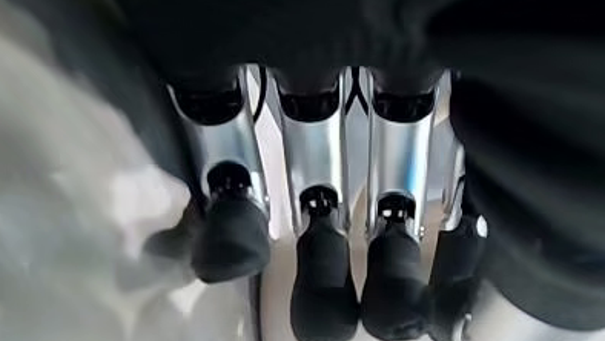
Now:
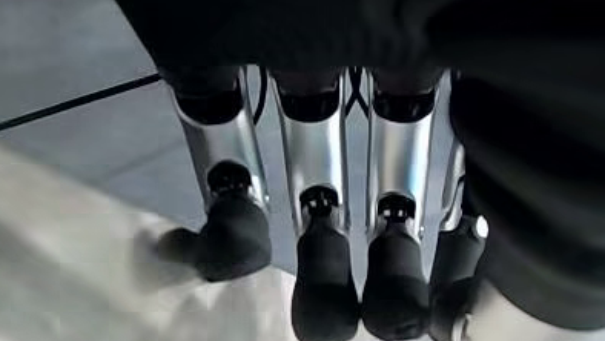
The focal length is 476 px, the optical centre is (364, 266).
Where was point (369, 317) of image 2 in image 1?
on the gripper
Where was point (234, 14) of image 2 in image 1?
on the gripper
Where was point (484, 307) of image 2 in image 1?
on the gripper
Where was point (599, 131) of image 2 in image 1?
on the gripper
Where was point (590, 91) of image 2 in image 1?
on the gripper
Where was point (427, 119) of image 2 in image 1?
on the gripper
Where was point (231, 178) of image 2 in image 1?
on the gripper
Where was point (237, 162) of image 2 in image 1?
on the gripper
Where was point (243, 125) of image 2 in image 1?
on the gripper
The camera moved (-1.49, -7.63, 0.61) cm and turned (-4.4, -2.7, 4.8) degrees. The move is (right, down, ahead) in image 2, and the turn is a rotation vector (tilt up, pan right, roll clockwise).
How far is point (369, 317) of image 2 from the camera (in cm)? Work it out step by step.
Same point in image 1: it moves with the camera, so can't triangulate
Depth: about 13.1 cm
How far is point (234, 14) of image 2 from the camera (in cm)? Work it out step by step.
Same point in image 1: it moves with the camera, so can't triangulate
Depth: about 7.3 cm
